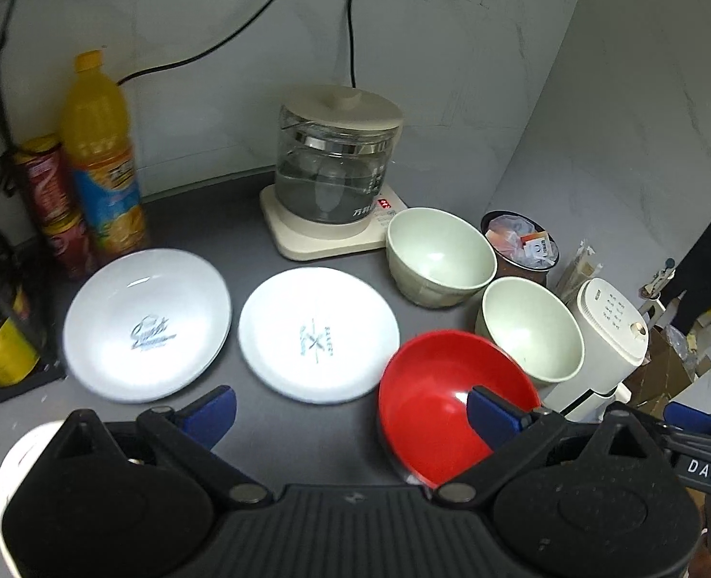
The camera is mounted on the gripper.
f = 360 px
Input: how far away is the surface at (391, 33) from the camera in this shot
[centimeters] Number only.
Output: 45.7
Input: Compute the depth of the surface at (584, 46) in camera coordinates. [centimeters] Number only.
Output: 61.6
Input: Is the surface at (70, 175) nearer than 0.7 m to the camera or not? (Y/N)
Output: Y
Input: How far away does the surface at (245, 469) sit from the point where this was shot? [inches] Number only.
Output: 11.2
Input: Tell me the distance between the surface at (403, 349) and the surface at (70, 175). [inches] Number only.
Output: 16.4
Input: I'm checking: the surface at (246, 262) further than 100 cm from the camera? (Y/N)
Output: N
